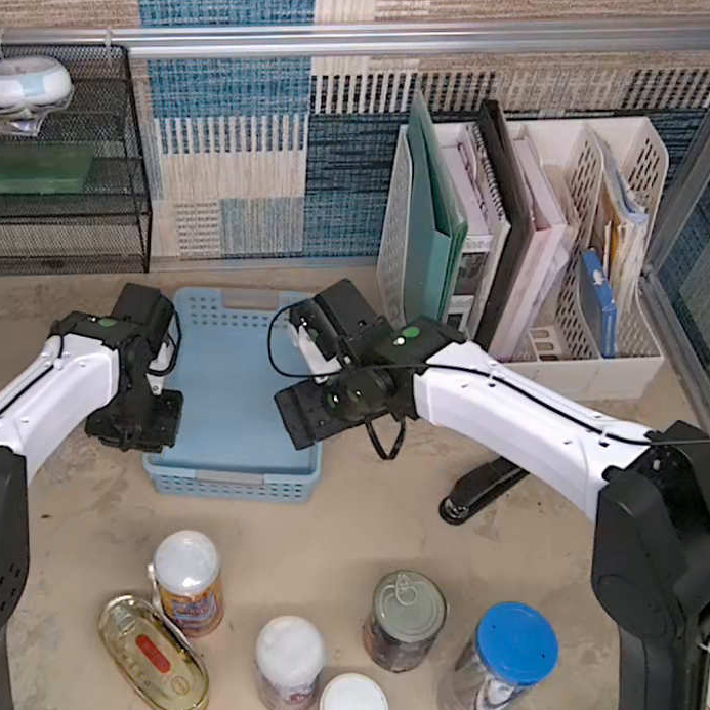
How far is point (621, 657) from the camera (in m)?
0.599
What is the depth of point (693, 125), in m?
1.093
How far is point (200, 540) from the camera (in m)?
0.798
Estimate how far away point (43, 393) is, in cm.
60.5
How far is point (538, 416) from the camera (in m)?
0.569
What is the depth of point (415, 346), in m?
0.667
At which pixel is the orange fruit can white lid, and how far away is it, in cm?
(355, 708), 75.9 cm
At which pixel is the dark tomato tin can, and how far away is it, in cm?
(409, 612), 78.4 cm
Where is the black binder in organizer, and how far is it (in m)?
(496, 128), 0.939 m
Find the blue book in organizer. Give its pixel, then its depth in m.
(592, 263), 0.976 m
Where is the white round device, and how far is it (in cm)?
(12, 81), 87.8 cm
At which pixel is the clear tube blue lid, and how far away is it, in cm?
(513, 646), 66.2 cm
